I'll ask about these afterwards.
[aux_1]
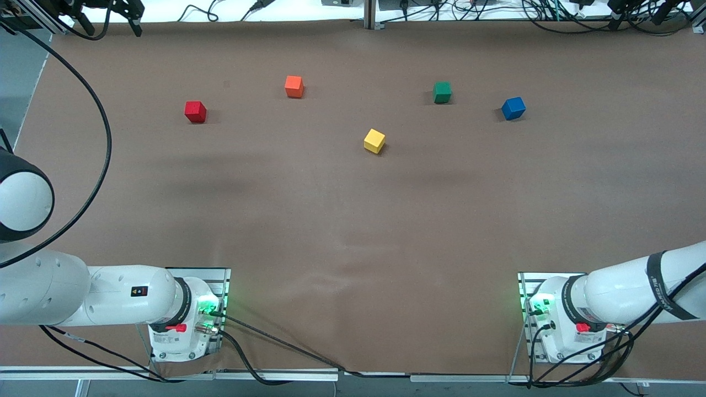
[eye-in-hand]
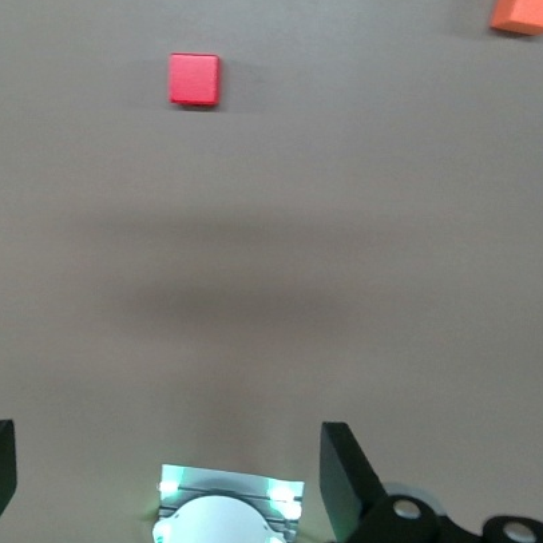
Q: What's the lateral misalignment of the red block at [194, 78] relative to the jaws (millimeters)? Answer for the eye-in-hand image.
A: 2mm right
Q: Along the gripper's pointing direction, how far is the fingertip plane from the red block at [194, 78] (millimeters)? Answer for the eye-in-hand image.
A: 382mm
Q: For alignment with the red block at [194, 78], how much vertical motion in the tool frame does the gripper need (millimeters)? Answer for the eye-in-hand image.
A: 191mm up
